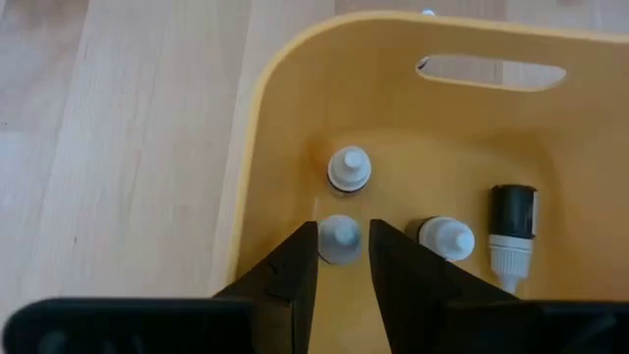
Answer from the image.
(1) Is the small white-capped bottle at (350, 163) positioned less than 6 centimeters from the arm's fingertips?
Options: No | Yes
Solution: Yes
